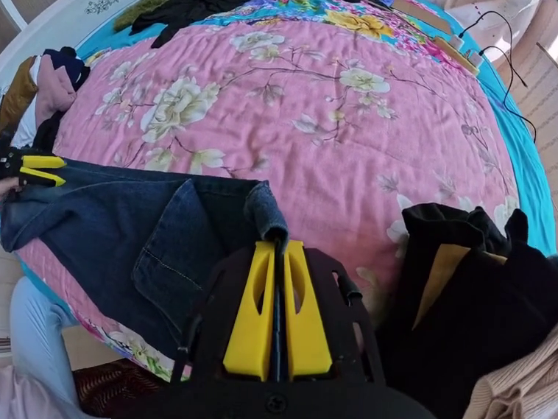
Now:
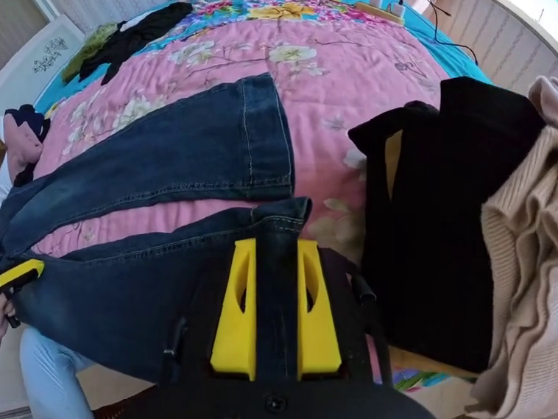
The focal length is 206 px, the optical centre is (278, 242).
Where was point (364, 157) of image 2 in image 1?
[407, 233]
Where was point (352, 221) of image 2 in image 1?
[375, 294]
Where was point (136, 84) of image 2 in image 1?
[189, 60]
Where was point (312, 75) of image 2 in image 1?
[380, 116]
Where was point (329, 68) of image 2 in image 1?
[398, 111]
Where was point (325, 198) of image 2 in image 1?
[358, 265]
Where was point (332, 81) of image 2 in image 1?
[398, 129]
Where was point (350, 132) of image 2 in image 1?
[405, 211]
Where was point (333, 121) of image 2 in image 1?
[388, 180]
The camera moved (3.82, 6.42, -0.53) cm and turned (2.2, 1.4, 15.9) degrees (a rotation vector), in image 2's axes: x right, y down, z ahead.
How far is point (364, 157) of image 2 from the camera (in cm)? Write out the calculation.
Same point in image 1: (407, 233)
Lens distortion: too large to triangulate
Depth by eye ≈ 24.8 cm
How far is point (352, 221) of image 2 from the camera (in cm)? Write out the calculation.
Same point in image 1: (375, 294)
Lens distortion: too large to triangulate
Depth by eye ≈ 23.6 cm
